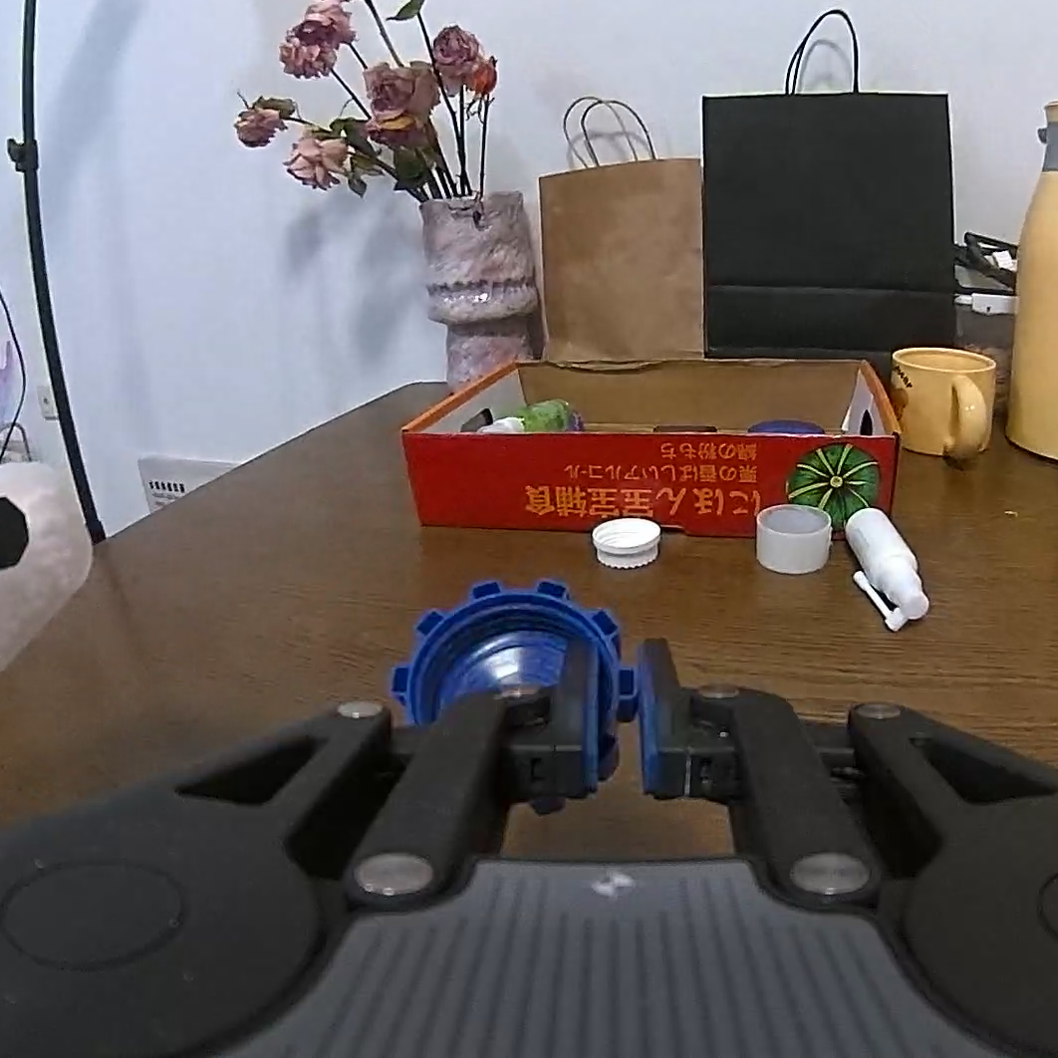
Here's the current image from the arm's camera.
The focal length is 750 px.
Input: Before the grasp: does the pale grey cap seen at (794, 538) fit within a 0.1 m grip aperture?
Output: yes
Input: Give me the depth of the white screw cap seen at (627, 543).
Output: ~43.9 cm
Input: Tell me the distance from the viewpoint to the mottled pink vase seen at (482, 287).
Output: ~80.7 cm
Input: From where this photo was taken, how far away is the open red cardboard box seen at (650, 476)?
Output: ~46.2 cm
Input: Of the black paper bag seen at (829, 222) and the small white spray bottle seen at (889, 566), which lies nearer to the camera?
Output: the small white spray bottle
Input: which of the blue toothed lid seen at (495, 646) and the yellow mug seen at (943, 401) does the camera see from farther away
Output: the yellow mug
